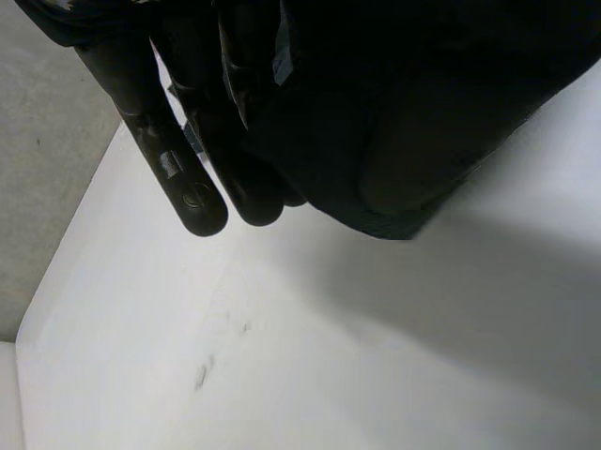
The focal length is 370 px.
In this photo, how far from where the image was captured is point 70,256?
2.067ft

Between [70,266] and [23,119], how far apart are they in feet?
0.846

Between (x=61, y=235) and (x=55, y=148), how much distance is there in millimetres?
161

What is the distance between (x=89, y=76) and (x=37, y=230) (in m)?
0.293

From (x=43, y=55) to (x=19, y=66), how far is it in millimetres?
40

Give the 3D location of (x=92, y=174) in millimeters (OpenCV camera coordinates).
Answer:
(-395, -101, 692)

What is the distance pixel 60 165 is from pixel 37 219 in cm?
10.7

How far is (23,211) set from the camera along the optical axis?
64.0cm

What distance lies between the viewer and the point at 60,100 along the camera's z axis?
24.94 inches

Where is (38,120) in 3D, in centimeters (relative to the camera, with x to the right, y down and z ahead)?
(-44.8, -18.3, 62.1)

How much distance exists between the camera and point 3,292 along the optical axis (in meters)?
0.651

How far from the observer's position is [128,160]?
2.036 ft

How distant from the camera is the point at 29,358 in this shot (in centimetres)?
57.8

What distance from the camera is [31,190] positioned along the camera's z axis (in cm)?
64.0

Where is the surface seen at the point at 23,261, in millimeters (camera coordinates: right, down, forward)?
(-501, 60, 658)

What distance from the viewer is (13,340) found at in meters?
0.670

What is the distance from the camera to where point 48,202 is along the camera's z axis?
66.0cm
